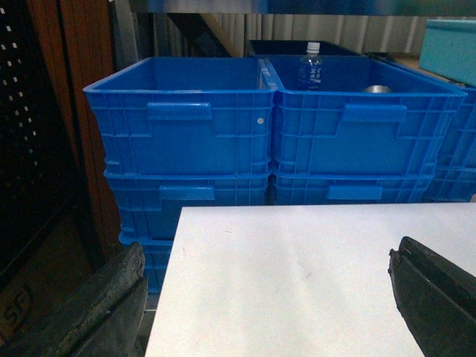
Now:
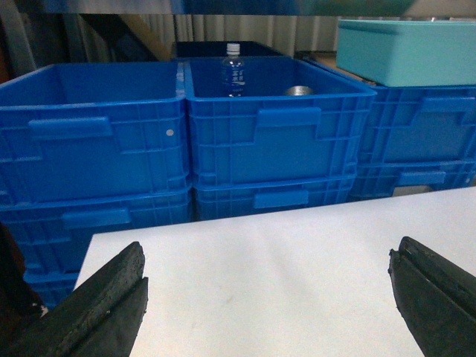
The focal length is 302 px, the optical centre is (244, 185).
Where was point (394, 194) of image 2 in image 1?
[472, 200]
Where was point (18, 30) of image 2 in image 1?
[128, 27]
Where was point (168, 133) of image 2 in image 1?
[259, 121]
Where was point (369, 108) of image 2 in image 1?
[457, 109]
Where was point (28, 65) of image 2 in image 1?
[131, 56]
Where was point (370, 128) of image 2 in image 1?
[453, 130]
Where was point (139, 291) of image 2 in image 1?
on the gripper
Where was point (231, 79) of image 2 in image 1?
[308, 77]
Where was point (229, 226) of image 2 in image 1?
[304, 212]
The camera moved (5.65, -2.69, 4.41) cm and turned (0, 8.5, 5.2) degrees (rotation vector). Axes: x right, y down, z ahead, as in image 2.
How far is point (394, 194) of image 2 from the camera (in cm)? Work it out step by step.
Same point in image 1: (472, 200)
Lens distortion: small
Without the rotation = (472, 200) rotated by (0, -8.5, -5.2) degrees = (409, 182)
Disparity in x = 409 - 394 = 15 px
Pixels from centre = 409 - 244 = 165 px
Depth = (focal length · move right - pixels from centre · move ahead) / disparity = (302 · 5.65 - 165 · 4.41) / 15 = (1706.3 - 727.65) / 15 = 978.65 / 15 = 65.2 cm
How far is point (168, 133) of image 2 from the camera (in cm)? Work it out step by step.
Same point in image 1: (259, 121)
Lens distortion: small
Without the rotation = (259, 121) rotated by (0, -8.5, -5.2) degrees = (208, 122)
Disparity in x = 208 - 168 = 40 px
Pixels from centre = 208 - 244 = -36 px
Depth = (focal length · move right - pixels from centre · move ahead) / disparity = (302 · 5.65 - (-36) · 4.41) / 40 = (1706.3 - (-158.76)) / 40 = 1865.06 / 40 = 46.6 cm
